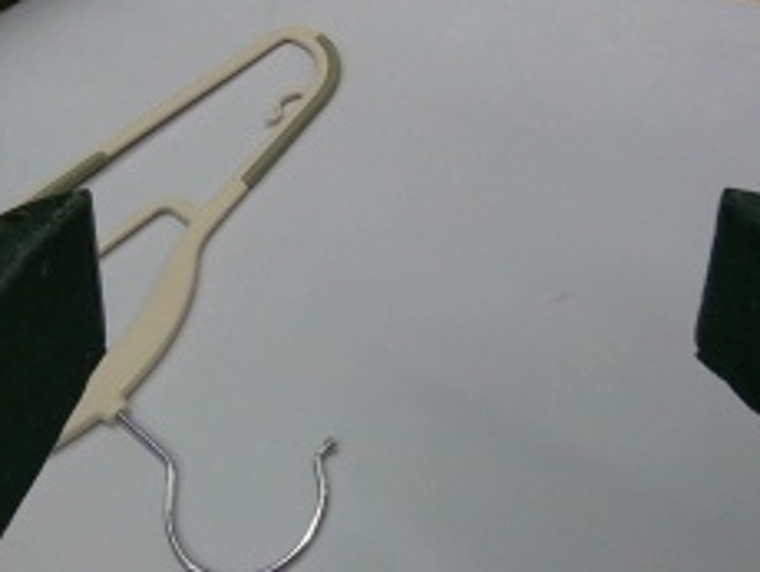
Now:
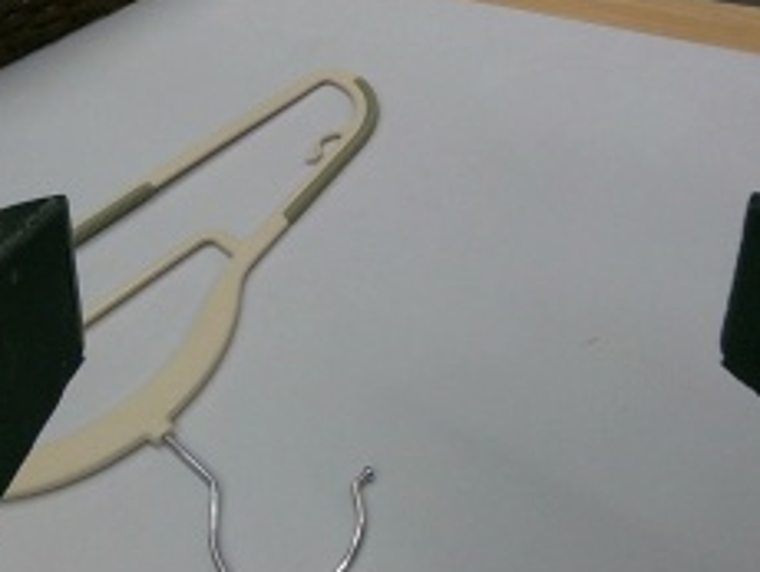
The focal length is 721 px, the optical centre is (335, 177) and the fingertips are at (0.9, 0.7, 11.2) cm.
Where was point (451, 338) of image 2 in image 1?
[416, 301]
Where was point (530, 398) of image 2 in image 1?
[499, 360]
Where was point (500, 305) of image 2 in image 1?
[468, 265]
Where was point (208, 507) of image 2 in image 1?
[164, 487]
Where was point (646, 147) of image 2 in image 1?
[618, 96]
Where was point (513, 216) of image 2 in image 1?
[481, 172]
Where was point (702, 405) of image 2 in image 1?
[678, 361]
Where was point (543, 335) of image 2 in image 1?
[513, 294]
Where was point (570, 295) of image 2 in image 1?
[540, 252]
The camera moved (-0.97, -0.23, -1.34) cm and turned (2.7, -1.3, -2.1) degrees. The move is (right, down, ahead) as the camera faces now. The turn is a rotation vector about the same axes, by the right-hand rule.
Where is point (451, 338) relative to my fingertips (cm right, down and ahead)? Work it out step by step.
Same point in image 1: (416, 301)
Lens distortion: small
Without the rotation = (416, 301) rotated by (-2.7, 1.3, 2.1) degrees = (428, 340)
Parallax in x = 428 - 451 = -23 px
Pixels from centre = 428 - 335 = 93 px
Depth = (focal length × move right - pixels from centre × move ahead) / parallax = (721 × (-0.97) - 93 × (-1.34)) / (-23) = (-699.37 - (-124.62)) / (-23) = -574.75 / (-23) = 25.0 cm
Right of the camera = (x - centre x) × depth / focal length = (451 - 335) × 25.0 / 721 = 4.0 cm
Down from the camera = (y - centre y) × depth / focal length = (338 - 177) × 25.0 / 721 = 5.6 cm
Offset = (right, down, depth) - fingertips = (4.0, 5.6, 25.0) - (0.9, 0.7, 11.2) = (3.1, 4.9, 13.8) cm
Between the fingers? no
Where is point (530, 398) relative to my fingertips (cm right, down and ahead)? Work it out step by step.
Same point in image 1: (499, 360)
Lens distortion: small
Without the rotation = (499, 360) rotated by (-2.7, 1.3, 2.1) degrees = (511, 404)
Parallax in x = 511 - 530 = -19 px
Pixels from centre = 511 - 335 = 176 px
Depth = (focal length × move right - pixels from centre × move ahead) / parallax = (721 × (-0.97) - 176 × (-1.34)) / (-19) = (-699.37 - (-235.84)) / (-19) = -463.53 / (-19) = 24.4 cm
Right of the camera = (x - centre x) × depth / focal length = (530 - 335) × 24.4 / 721 = 6.6 cm
Down from the camera = (y - centre y) × depth / focal length = (398 - 177) × 24.4 / 721 = 7.5 cm
Offset = (right, down, depth) - fingertips = (6.6, 7.5, 24.4) - (0.9, 0.7, 11.2) = (5.7, 6.8, 13.2) cm
Between the fingers? no
